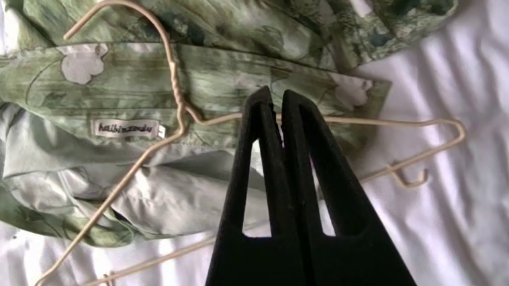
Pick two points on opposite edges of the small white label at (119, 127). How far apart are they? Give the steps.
True span ≈ 5.3 cm
Edges: (92, 127), (163, 129)
Span in the image = √((163 - 92)² + (129 - 127)²) = 71 px
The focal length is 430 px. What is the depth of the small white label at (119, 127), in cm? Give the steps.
Distance = focal length · true span / span in the image = 430 · 5.3 / 71 = 32.1 cm
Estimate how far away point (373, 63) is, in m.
0.364
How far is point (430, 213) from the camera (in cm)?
37.1
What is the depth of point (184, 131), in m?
0.341
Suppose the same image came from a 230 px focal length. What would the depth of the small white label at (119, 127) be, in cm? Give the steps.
Distance = focal length · true span / span in the image = 230 · 5.3 / 71 = 17.2 cm
